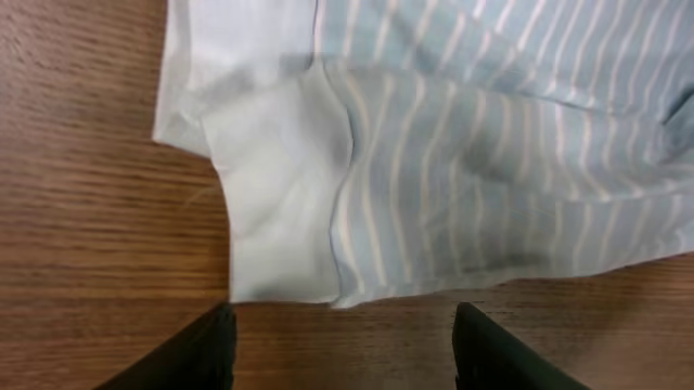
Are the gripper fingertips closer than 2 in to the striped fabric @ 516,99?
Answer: nope
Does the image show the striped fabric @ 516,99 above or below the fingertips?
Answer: above
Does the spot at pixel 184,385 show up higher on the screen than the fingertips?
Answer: nope
